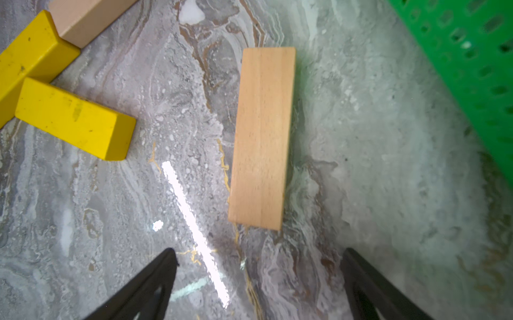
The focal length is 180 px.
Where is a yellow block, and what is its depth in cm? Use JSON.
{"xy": [89, 126], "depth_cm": 11.8}
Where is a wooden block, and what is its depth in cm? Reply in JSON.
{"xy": [262, 128], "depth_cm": 9.5}
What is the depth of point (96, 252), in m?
0.132
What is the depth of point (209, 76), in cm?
11.8
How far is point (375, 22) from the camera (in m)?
0.098
